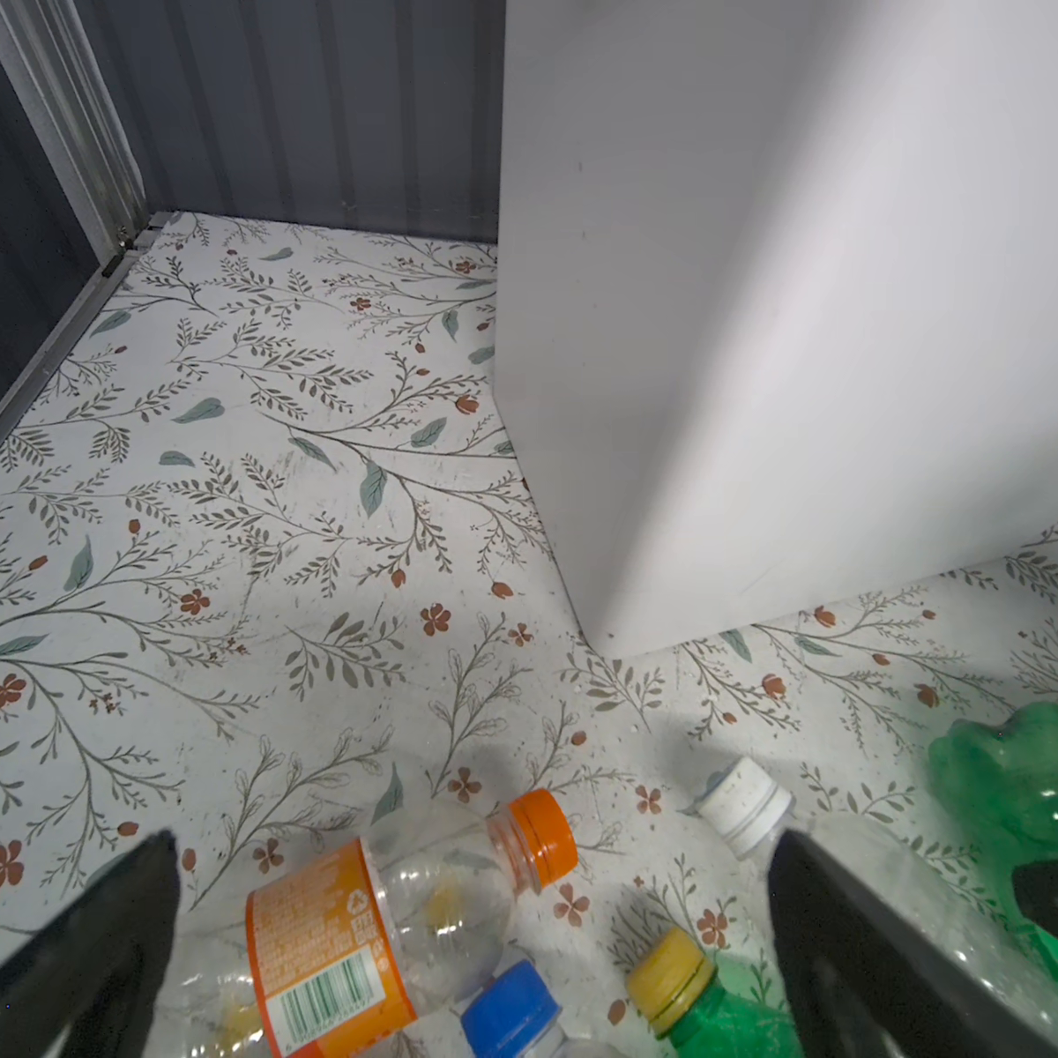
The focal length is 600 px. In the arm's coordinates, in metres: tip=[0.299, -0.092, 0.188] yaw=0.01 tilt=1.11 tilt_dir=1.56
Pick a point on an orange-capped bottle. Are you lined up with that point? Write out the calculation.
Orange-capped bottle: pixel (401, 914)
Where the gripper would land if lowered vertically: (454, 941)
Error right in the image ≈ -0.017 m
Error up in the image ≈ 0.006 m
Image right, in the arm's axes = (cos(yaw), sin(yaw)) = (cos(0.01), sin(0.01)) = (1.000, 0.010)
Image up, in the arm's axes = (-sin(yaw), cos(yaw)) = (-0.010, 1.000)
Move = error right * image right + error up * image up = -0.017 * (1.000, 0.010) + 0.006 * (-0.010, 1.000) = (-0.017, 0.006) m
Goal = tip + move = (0.299, -0.092) + (-0.017, 0.006) = (0.282, -0.086) m
Distance to move = sqrt((-0.017)^2 + 0.006^2) = 0.018 m
Lined up (within 0.02 m)? 0.018 < 0.02, so yes
